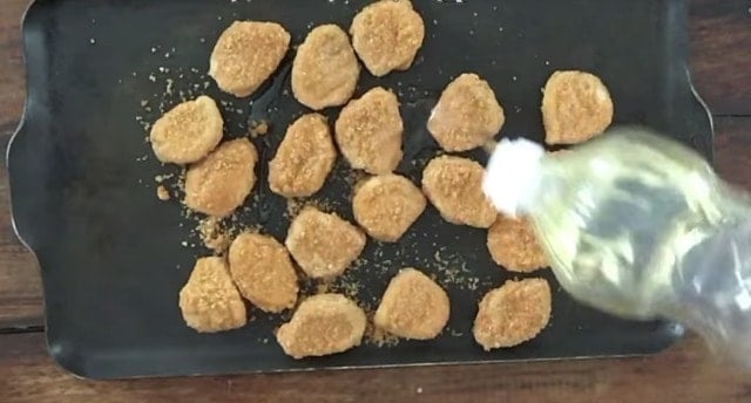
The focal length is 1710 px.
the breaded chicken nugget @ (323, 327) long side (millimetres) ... 50
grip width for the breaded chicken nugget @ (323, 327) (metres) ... 0.03
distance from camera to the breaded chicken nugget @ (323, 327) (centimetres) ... 94
